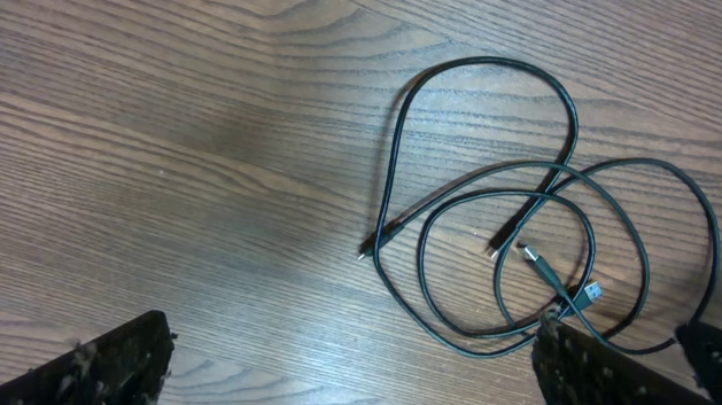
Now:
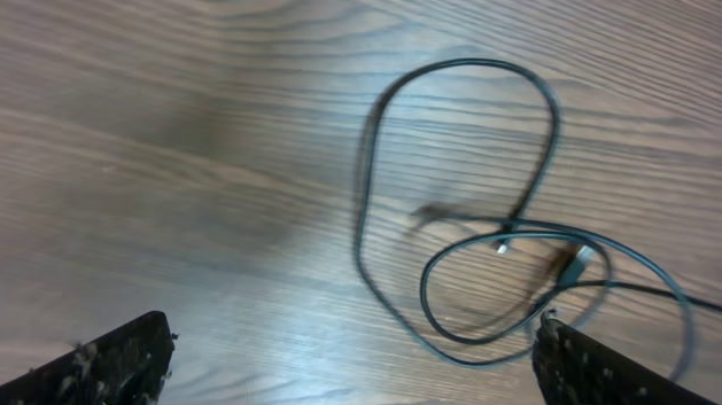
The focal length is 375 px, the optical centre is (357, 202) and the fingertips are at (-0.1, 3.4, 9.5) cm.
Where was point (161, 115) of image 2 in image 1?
[212, 123]
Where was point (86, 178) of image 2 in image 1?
[140, 180]
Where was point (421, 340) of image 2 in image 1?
[451, 354]
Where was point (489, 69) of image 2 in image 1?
[529, 86]
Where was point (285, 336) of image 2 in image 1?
[315, 343]
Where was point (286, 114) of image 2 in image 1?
[328, 125]
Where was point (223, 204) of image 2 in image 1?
[264, 210]
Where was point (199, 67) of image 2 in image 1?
[250, 79]
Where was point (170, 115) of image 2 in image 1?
[221, 123]
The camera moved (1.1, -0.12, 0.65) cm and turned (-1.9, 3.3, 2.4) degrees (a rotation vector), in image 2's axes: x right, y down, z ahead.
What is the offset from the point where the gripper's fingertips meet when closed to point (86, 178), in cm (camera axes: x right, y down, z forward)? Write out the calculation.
Same point in image 1: (140, 180)
Lens distortion: small
Without the rotation = (140, 180) rotated by (1.9, -3.3, -2.4) degrees = (109, 176)
Parallax in x = 109 - 86 = 23 px
Pixels from centre = 109 - 357 = -248 px
Depth = (focal length * move right - pixels from centre * move ahead) / parallax = (375 * 1.1 - (-248) * 0.65) / 23 = (412.5 - (-161.2)) / 23 = 573.7 / 23 = 24.9 cm
Right of the camera ~ -18.2 cm
Down from the camera ~ -1.6 cm
From the fingertips = (right, down, depth) - fingertips = (-18.2, -1.6, 24.9) - (-0.1, 3.4, 9.5) = (-18.1, -5.0, 15.4) cm
Between the fingers? no
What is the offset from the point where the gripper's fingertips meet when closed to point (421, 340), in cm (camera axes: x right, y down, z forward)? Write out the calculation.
Same point in image 1: (451, 354)
Lens distortion: small, but there's too little parallax to triangulate reliably
Estimated depth ~ 30.6 cm
Right of the camera = (x - centre x) * depth / focal length = (421 - 357) * 30.6 / 375 = 5.2 cm
Down from the camera = (y - centre y) * depth / focal length = (340 - 202) * 30.6 / 375 = 11.3 cm
From the fingertips = (right, down, depth) - fingertips = (5.2, 11.3, 30.6) - (-0.1, 3.4, 9.5) = (5.3, 7.9, 21.1) cm
Between the fingers? no
